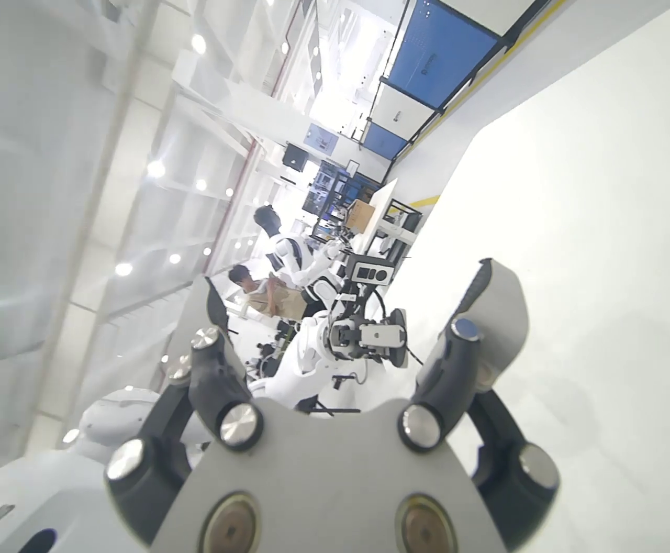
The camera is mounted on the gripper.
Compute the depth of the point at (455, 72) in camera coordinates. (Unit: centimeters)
Looks like 267.5cm.
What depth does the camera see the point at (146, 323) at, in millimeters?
4025mm.
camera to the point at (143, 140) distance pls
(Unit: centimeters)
The depth is 274.1cm.
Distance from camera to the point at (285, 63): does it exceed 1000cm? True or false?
false
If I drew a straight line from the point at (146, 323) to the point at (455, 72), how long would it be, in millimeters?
Just about 5832mm.
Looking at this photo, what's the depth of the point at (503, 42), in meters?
Maybe 2.169m.
